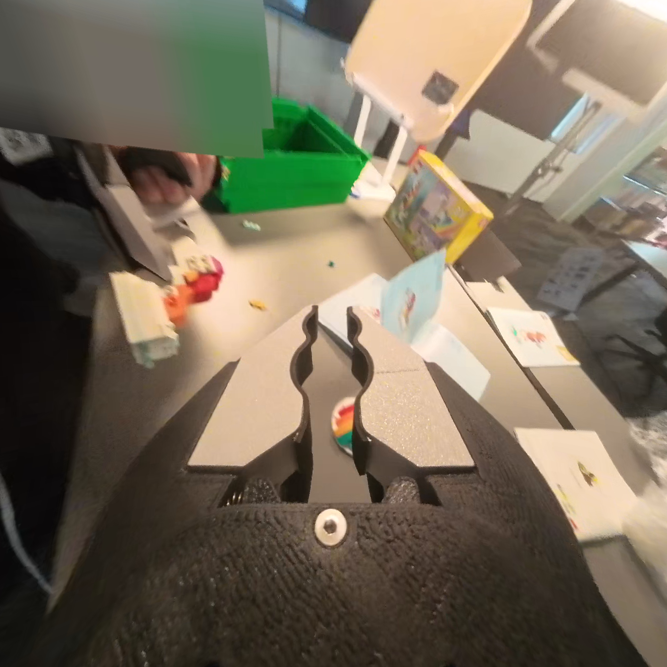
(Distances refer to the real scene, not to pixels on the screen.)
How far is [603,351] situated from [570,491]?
282.2 cm

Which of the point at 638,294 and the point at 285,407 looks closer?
the point at 285,407

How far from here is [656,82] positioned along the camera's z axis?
1.189 feet

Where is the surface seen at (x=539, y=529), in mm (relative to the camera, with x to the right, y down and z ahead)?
(39, 37, 53)

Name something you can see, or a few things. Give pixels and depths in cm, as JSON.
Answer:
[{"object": "yellow set box", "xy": [436, 216], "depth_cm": 50.0}, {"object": "open instruction booklet", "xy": [408, 306], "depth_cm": 36.8}, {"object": "green bin", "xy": [288, 173], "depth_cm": 44.6}, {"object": "grey table", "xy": [288, 245], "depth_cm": 45.6}]

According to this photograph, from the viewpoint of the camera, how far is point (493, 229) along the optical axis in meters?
3.180

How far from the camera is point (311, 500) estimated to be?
9.91 inches

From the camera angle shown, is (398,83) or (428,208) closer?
(428,208)

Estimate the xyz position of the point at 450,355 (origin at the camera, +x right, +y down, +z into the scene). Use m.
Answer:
(0.177, 0.034, 0.425)

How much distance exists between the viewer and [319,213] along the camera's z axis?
1.805ft

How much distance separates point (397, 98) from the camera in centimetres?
57.0

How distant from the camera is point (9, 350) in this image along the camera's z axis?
0.703ft

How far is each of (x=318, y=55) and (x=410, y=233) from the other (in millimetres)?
2759

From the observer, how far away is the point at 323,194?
54.0 cm

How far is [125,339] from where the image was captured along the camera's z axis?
0.278 m

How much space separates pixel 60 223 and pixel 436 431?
1.782 m

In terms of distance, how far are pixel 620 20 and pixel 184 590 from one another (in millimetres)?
681

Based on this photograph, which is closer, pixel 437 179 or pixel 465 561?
pixel 465 561
